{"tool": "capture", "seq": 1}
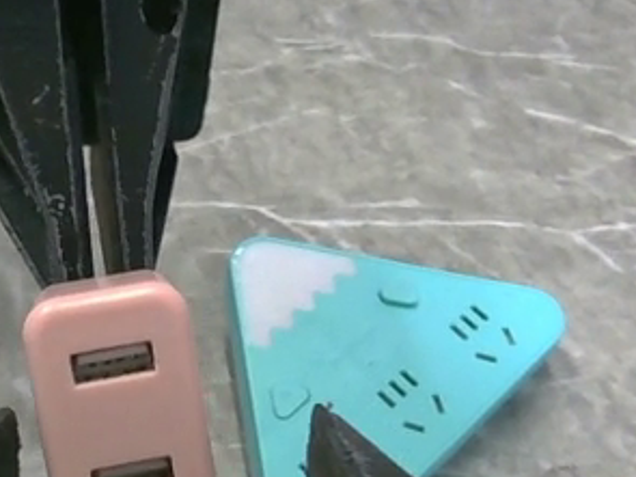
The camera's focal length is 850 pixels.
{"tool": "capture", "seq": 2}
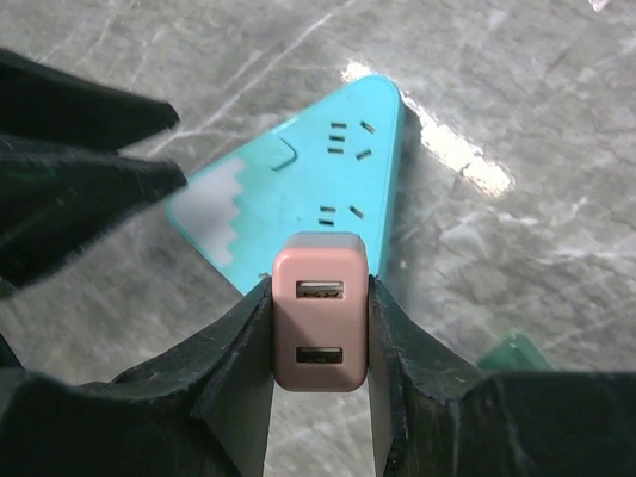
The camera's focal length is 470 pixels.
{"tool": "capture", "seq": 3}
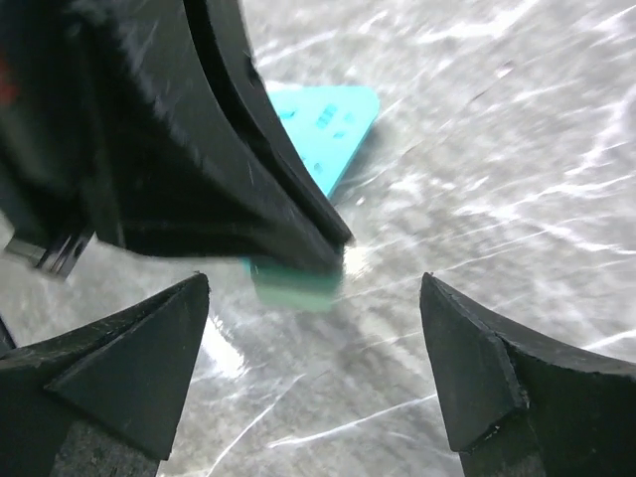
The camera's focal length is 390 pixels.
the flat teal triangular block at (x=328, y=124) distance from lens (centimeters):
27
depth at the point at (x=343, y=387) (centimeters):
25
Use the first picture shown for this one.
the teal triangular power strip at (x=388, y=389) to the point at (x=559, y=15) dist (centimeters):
29
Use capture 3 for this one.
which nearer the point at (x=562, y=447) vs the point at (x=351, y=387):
point at (x=562, y=447)
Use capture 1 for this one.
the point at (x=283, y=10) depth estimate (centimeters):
54
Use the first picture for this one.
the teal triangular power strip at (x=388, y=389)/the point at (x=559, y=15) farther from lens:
point at (x=559, y=15)
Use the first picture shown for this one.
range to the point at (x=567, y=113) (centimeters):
47
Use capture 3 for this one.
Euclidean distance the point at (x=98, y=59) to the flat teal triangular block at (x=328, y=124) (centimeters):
21
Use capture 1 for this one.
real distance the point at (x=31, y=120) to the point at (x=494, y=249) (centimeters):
29
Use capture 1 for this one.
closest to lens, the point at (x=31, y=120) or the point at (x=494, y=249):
point at (x=31, y=120)
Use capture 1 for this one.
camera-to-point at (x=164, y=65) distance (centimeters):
17
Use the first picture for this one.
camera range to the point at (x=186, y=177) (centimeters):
45
